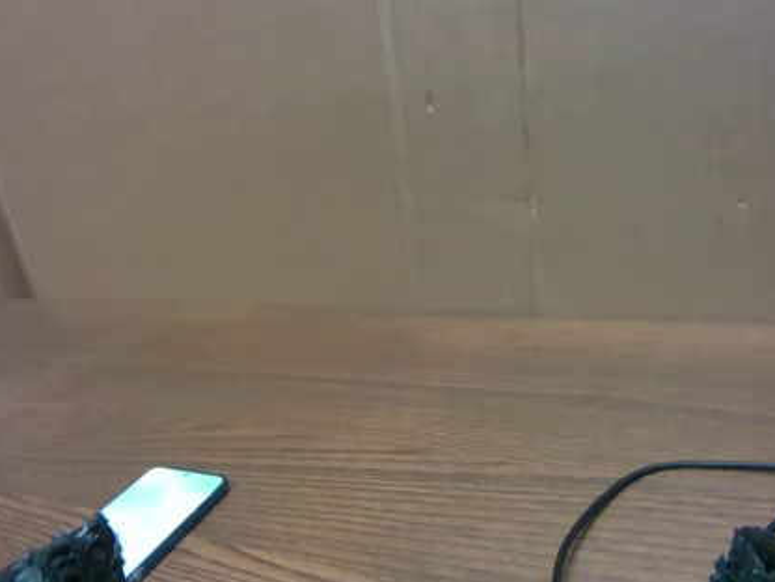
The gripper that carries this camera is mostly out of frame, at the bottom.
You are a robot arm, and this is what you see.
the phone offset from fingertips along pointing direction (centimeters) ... 25.0
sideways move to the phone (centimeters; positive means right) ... -19.2
